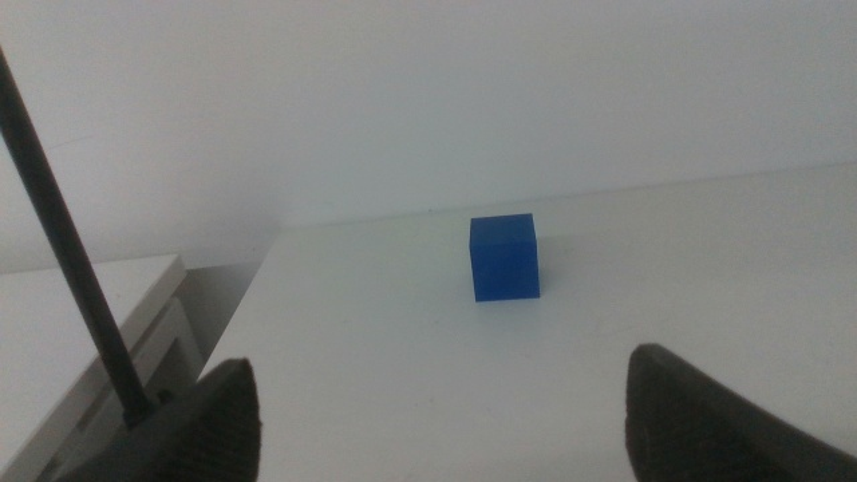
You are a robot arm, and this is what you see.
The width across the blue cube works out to 2 inches.
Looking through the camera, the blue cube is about 18 inches away.
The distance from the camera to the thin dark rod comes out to 17 inches.
